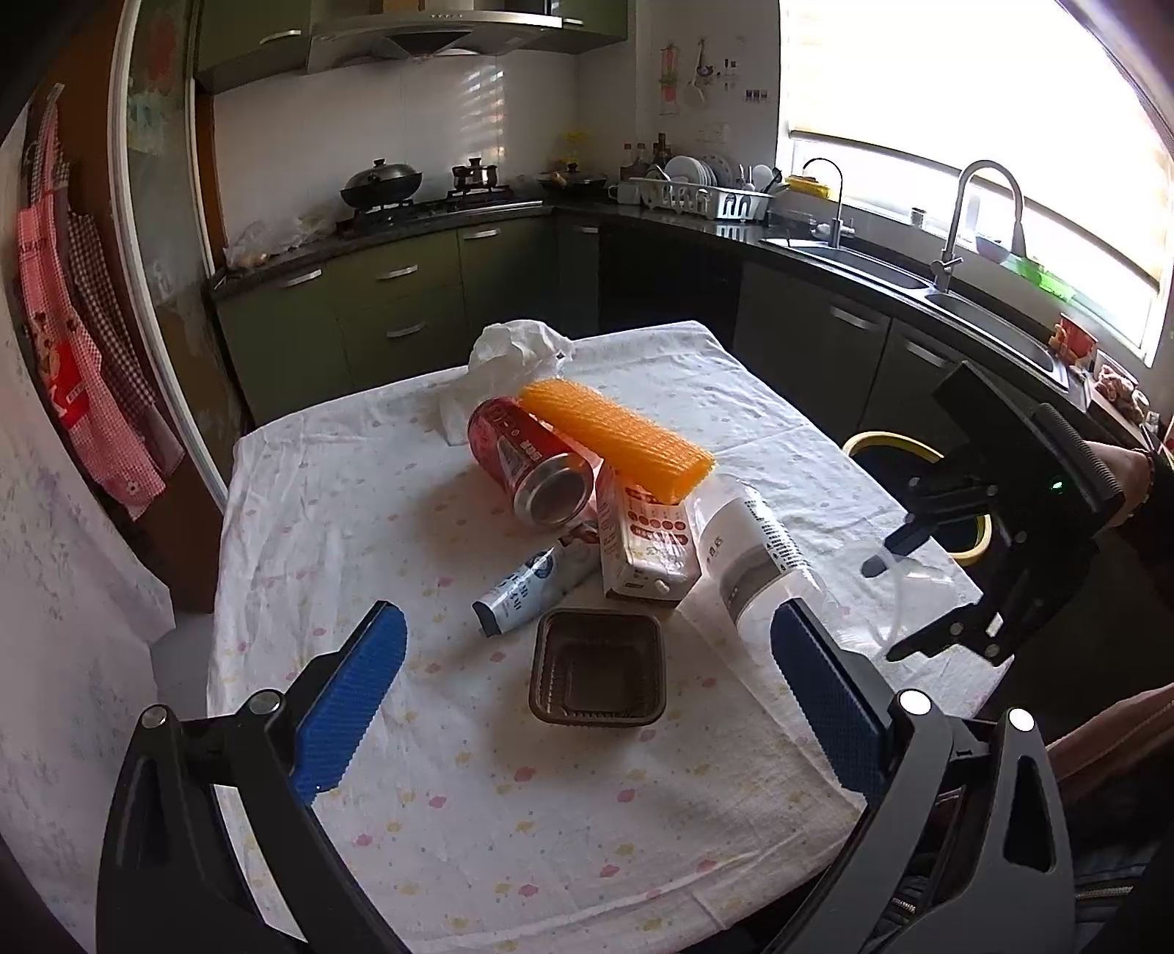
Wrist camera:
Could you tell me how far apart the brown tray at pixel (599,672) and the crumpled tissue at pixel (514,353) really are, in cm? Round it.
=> Close to 31 cm.
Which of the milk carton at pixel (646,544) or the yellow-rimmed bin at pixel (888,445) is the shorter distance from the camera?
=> The milk carton is closest.
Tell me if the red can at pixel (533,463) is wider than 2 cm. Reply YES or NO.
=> YES
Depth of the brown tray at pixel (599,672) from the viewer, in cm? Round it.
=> Looks like 25 cm.
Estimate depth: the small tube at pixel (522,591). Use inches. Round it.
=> 10 in from the camera.
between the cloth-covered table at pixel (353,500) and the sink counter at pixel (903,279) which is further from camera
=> The sink counter lies farther out.
